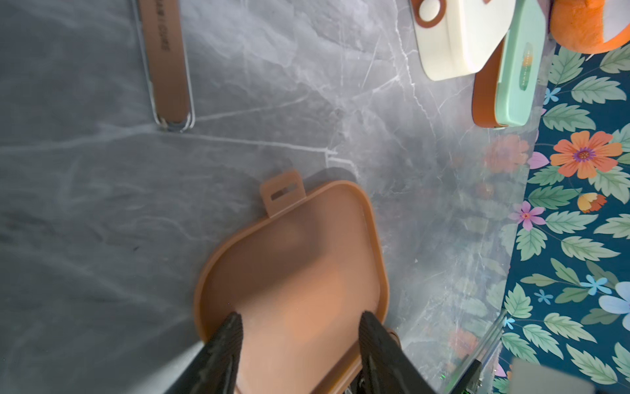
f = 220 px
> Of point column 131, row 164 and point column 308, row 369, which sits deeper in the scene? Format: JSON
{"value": "point column 308, row 369"}
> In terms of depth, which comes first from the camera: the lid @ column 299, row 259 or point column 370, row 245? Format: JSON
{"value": "lid @ column 299, row 259"}
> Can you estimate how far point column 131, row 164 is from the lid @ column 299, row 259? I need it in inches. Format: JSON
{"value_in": 3.1}
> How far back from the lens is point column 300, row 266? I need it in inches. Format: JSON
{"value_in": 4.5}
